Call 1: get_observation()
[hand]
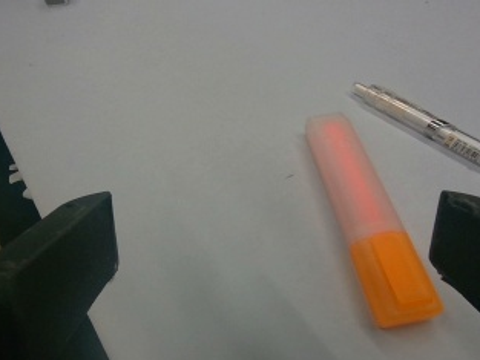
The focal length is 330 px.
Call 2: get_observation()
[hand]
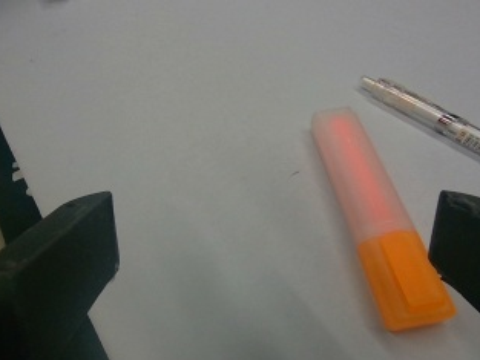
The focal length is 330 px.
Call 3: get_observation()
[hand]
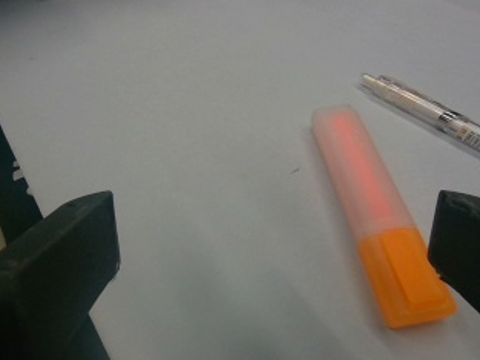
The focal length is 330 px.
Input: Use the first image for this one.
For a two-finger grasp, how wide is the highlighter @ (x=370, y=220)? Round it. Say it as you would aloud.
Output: Three centimetres
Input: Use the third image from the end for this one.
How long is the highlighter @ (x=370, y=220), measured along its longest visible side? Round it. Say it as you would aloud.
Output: Eleven centimetres
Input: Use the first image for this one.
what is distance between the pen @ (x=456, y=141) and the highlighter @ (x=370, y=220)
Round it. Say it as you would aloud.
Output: Eight centimetres
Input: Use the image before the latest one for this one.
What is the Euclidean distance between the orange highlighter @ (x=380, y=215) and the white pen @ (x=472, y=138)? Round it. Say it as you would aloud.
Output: Eight centimetres
